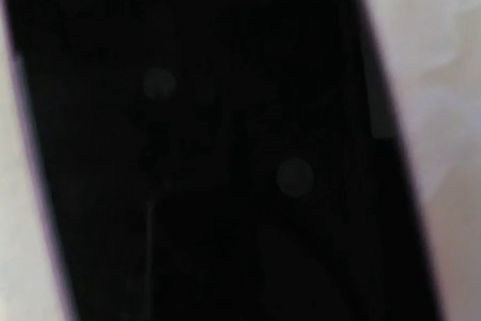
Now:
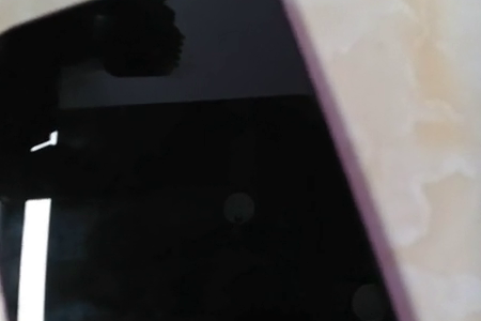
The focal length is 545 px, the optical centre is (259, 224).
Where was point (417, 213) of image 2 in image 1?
[451, 37]
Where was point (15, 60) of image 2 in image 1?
out of view
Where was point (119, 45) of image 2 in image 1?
out of view
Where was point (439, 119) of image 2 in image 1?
out of view
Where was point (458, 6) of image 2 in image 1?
out of view
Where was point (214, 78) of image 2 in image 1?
out of view
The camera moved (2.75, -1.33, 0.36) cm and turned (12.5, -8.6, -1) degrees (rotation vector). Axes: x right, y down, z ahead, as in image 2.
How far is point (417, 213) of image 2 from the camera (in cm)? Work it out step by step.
In image 1: (451, 37)
Lens distortion: too large to triangulate
Depth by eye ≈ 10.7 cm
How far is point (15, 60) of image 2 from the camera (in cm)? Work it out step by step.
In image 1: out of view, so can't triangulate
Depth by eye ≈ 11.2 cm
